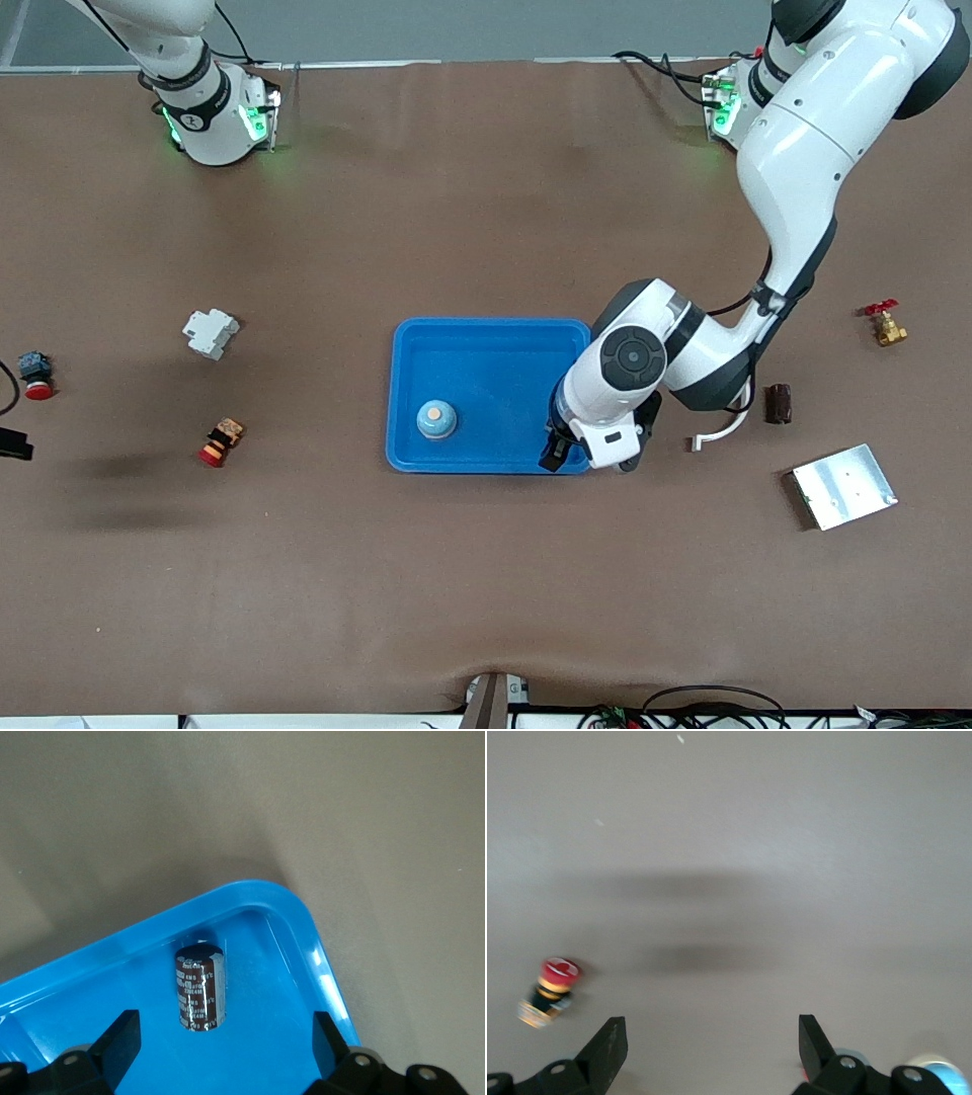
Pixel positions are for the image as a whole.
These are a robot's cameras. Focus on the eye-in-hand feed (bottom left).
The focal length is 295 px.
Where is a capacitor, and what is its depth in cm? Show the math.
Pixel: (201, 988)
Endpoints: (198, 944), (204, 1030)
Size in the image = sqrt((204 - 198)**2 + (1030 - 944)**2) = 86 px
True size ~ 5.3 cm
Depth = focal length * true size / size in the image = 295 * 5.3 / 86 = 18.2 cm
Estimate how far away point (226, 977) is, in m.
0.20
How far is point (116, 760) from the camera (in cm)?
16.1
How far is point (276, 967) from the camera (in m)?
0.20
